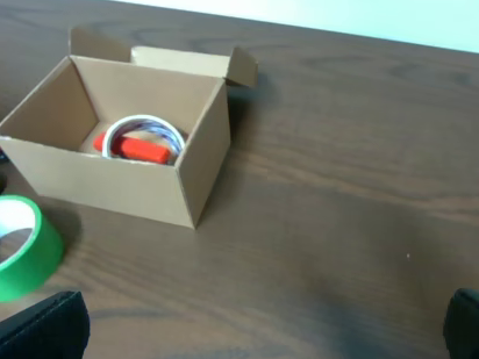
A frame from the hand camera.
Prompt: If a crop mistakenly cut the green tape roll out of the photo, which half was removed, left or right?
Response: left

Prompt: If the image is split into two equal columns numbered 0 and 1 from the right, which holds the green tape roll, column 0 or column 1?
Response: column 1

